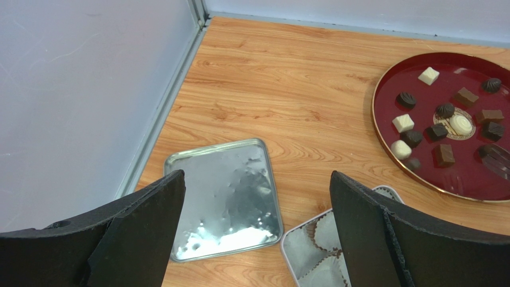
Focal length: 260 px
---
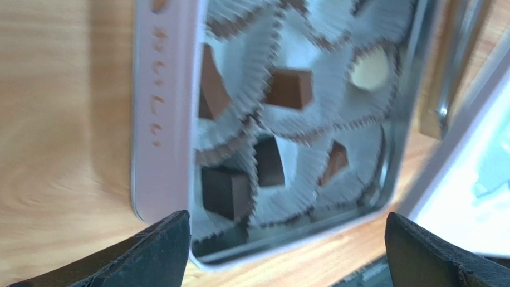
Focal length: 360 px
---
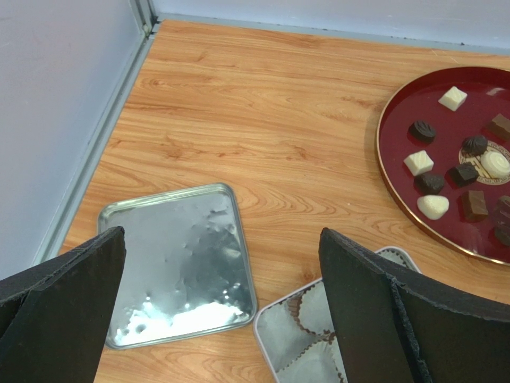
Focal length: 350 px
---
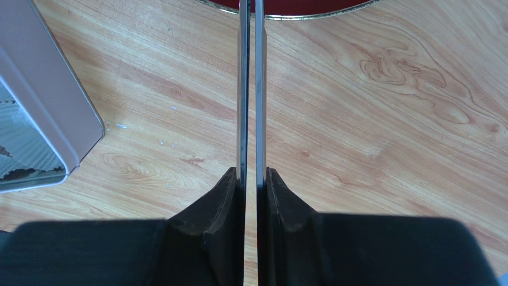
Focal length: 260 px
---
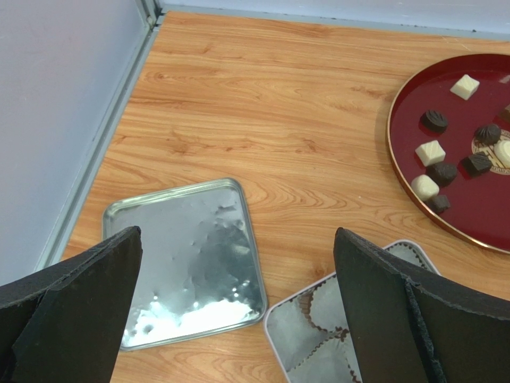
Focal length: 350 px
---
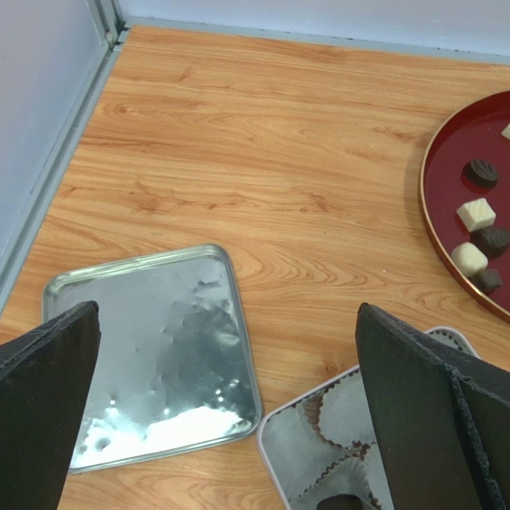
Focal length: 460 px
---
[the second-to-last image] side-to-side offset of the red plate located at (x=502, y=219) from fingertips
Close to 31.8cm to the right.
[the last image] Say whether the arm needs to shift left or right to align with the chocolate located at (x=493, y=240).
The answer is right.
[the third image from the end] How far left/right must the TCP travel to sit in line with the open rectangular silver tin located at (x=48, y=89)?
Looks like 14.1cm to the left.
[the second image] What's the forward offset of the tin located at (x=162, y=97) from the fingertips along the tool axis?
Something like 4.9cm.
